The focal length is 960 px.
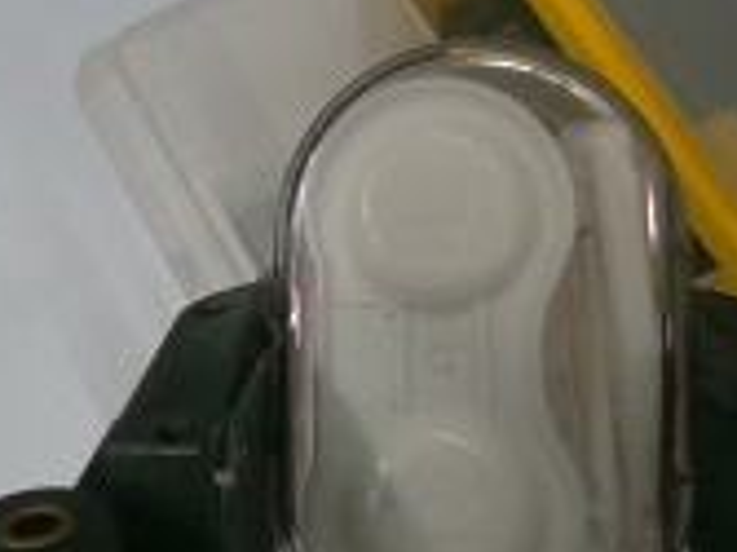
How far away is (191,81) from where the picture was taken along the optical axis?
0.749 feet

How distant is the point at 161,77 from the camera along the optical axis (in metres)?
0.227

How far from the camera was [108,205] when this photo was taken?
32.4 cm

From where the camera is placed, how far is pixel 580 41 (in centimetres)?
21.1

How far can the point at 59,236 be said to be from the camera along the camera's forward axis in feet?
1.048

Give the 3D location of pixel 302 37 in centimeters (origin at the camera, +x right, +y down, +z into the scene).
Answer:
(-1.6, -5.8, 23.8)

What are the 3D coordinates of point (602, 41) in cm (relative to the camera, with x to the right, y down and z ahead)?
(5.1, -5.0, 20.8)

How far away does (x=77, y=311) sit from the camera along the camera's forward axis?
31.0 centimetres

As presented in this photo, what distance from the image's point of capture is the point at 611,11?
0.683ft

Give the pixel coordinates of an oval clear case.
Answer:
[483,364]

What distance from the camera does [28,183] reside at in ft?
1.070

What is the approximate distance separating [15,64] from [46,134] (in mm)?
31

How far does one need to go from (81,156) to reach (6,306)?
5.8 cm
